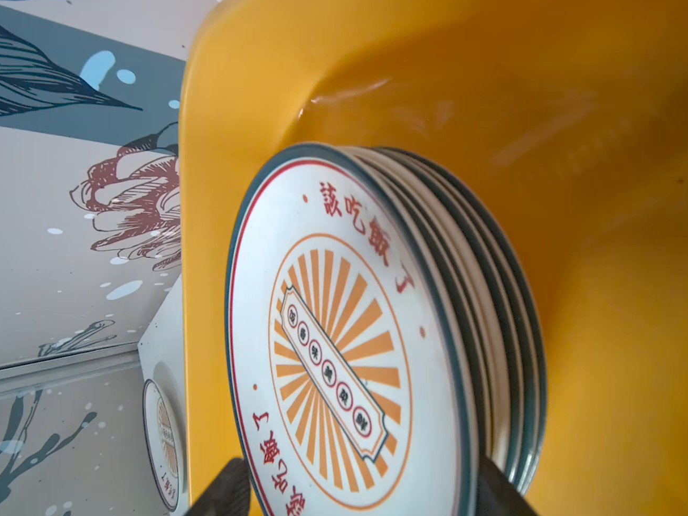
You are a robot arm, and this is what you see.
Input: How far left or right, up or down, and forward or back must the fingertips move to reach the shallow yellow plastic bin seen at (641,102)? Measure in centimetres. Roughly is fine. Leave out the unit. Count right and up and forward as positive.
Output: (9, 8, 6)
